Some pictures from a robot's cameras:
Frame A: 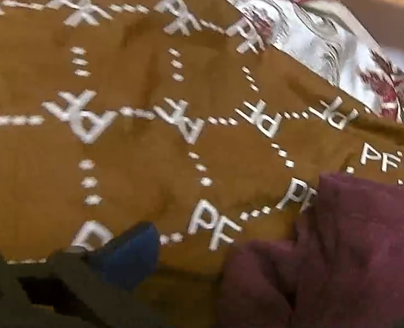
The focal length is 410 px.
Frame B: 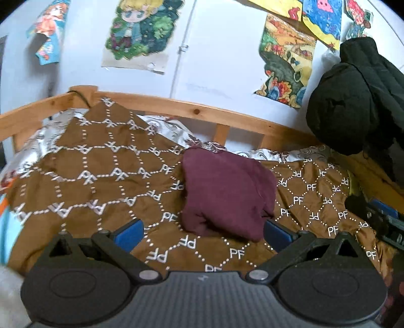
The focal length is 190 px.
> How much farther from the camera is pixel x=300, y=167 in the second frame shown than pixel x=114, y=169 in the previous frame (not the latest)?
34.7 centimeters
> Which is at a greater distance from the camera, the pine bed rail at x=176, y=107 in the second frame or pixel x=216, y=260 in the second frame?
The pine bed rail at x=176, y=107 in the second frame
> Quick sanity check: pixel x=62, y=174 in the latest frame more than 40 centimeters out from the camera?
No
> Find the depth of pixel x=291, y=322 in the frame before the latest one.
19.4 centimeters
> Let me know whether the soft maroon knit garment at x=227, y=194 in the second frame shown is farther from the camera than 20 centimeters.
Yes
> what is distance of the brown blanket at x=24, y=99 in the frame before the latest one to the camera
19.1 centimeters
